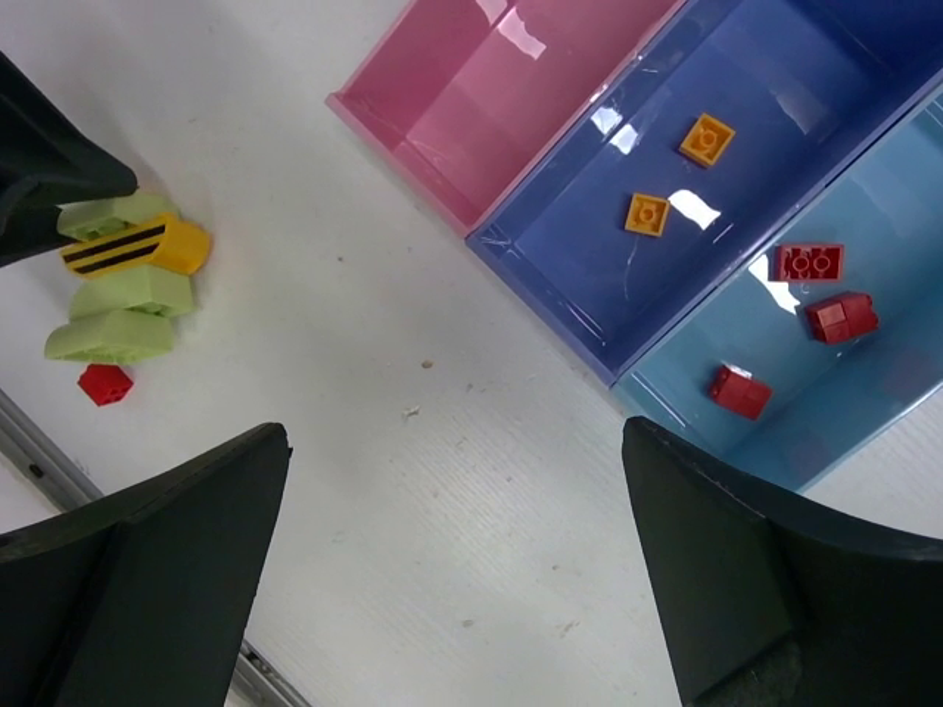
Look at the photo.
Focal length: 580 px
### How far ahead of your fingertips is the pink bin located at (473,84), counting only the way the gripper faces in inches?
approx. 7.5 inches

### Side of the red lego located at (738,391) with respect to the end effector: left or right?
right

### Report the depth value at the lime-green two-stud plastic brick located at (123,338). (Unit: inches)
approx. 10.9 inches

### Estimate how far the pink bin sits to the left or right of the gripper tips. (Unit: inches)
0.2 inches right

